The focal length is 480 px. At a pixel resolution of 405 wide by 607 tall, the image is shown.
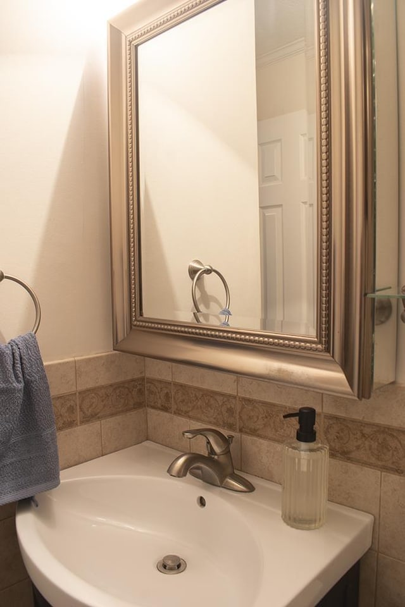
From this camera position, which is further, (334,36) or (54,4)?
(54,4)

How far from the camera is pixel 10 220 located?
1042mm

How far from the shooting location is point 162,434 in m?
1.28

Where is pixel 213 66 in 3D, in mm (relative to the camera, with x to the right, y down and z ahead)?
(24, -507, 1031)

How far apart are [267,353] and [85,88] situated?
0.77 metres

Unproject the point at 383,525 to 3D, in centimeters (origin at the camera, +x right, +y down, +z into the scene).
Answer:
(33, 40, 88)

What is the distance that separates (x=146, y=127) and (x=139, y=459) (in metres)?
0.81

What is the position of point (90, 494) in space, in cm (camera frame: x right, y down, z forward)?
(-25, 43, 109)

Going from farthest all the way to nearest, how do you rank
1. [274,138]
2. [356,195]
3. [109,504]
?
[109,504] → [274,138] → [356,195]

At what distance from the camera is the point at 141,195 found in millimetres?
1166

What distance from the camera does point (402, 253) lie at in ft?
2.73

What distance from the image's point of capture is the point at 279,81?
0.89 m

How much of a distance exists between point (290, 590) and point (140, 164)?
3.02 feet

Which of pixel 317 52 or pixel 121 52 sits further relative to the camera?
pixel 121 52

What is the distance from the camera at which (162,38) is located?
111 cm

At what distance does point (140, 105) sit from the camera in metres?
1.15

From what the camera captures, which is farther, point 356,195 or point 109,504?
point 109,504

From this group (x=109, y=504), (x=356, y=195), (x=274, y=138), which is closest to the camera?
(x=356, y=195)

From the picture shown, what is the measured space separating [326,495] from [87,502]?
53cm

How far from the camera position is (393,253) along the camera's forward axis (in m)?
0.83

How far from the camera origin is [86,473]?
112 centimetres

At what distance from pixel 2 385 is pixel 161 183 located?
566 mm

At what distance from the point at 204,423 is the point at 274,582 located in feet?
1.56
